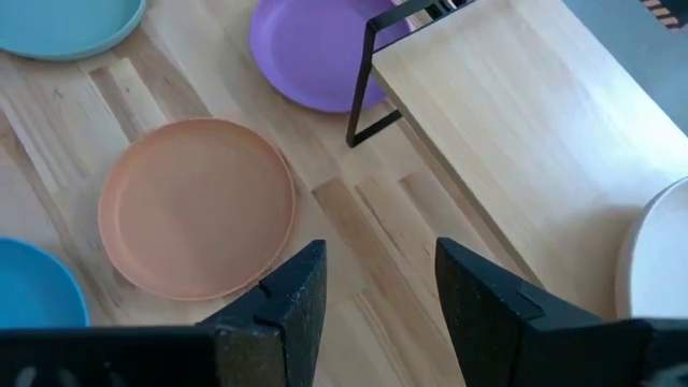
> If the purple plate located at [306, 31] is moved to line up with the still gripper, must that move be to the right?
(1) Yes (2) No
1
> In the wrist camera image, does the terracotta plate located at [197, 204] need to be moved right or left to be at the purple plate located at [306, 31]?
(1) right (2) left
1
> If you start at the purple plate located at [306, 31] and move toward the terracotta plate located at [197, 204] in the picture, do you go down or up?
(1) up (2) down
2
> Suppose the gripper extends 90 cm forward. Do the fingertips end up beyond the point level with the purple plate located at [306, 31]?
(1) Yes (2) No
1
